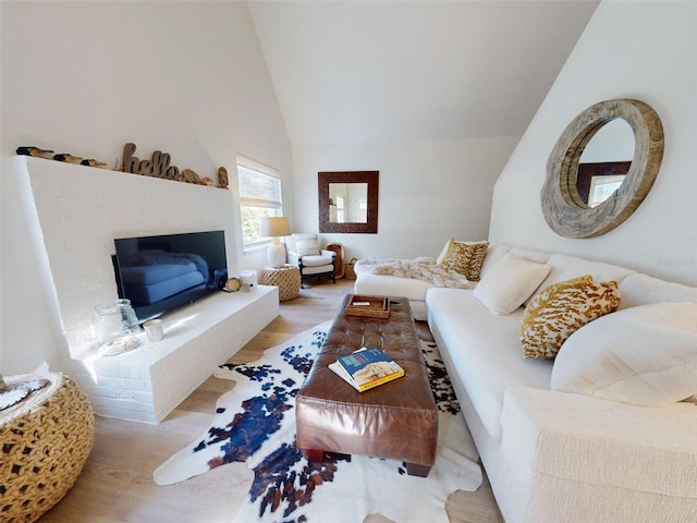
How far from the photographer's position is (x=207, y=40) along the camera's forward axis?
2.42 m

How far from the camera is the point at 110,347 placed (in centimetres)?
145

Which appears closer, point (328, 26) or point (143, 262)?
point (143, 262)

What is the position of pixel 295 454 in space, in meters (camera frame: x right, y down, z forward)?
(-0.25, 0.91, 1.20)

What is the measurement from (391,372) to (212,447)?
96 cm

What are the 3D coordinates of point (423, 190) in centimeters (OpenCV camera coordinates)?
(135, -129, 460)

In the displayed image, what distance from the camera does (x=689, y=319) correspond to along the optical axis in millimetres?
794

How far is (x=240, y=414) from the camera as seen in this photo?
1.44 m

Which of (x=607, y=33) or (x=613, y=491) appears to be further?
(x=607, y=33)

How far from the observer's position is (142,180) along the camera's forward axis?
1770mm

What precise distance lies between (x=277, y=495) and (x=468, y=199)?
474cm

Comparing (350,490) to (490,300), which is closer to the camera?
(350,490)

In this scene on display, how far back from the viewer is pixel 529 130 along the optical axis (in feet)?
8.57

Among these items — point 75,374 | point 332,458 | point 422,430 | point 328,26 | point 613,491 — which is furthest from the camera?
point 328,26

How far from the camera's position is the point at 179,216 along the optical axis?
211 cm

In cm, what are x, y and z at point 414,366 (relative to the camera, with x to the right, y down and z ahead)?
(32, 52, 125)

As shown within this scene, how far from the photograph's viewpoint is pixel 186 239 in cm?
210

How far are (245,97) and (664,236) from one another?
12.7 feet

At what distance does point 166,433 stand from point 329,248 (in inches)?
142

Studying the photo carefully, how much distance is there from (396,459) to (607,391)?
0.78 m

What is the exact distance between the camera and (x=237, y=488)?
1061 mm

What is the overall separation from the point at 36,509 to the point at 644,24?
3632 millimetres

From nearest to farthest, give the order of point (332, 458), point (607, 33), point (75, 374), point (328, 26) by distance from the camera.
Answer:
1. point (332, 458)
2. point (75, 374)
3. point (607, 33)
4. point (328, 26)
